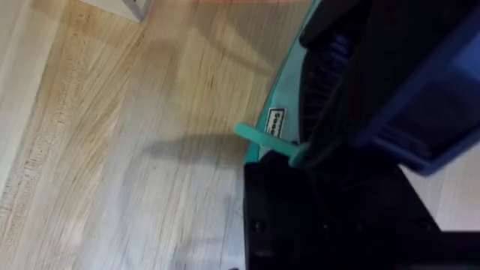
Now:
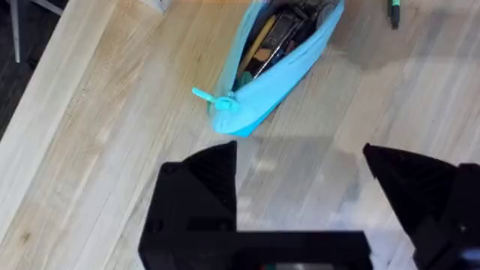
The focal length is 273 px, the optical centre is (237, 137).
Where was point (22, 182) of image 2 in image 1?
out of view
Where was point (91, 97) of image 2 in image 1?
[41, 172]
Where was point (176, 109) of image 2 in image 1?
[190, 167]
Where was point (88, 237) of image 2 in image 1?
out of view
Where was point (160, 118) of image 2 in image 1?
[166, 186]
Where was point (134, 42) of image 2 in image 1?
[101, 73]
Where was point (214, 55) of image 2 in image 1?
[235, 74]
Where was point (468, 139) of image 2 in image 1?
out of view
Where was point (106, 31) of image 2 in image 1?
[51, 62]
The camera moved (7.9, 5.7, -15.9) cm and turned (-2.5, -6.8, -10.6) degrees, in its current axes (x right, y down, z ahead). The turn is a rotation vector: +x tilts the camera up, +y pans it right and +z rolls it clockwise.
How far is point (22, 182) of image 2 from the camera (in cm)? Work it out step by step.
In image 1: out of view, so can't triangulate
Depth by eye ≈ 46.4 cm
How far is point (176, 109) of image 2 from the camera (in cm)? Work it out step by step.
In image 1: (190, 167)
Lens distortion: small
With the camera's turn undone = (190, 167) rotated by (2.5, 6.8, 10.6) degrees = (219, 149)
Parallax in x = 219 − 176 = 43 px
Pixels from centre = 219 − 237 = -18 px
Depth = (focal length × move right − pixels from centre × move ahead) ÷ parallax = (273 × 7.9 − (-18) × (-15.9)) ÷ 43 = (2156.7 − 286.2) ÷ 43 = 1870.5 ÷ 43 = 43.5 cm
